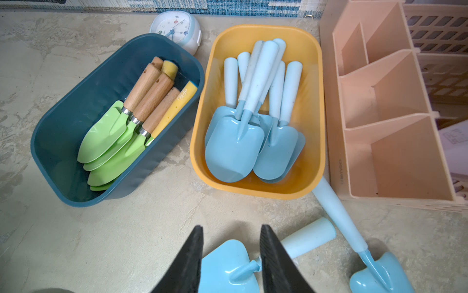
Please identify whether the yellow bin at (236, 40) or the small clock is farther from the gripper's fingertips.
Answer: small clock
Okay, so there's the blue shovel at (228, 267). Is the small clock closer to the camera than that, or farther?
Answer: farther
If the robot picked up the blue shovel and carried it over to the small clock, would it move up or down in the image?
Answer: up
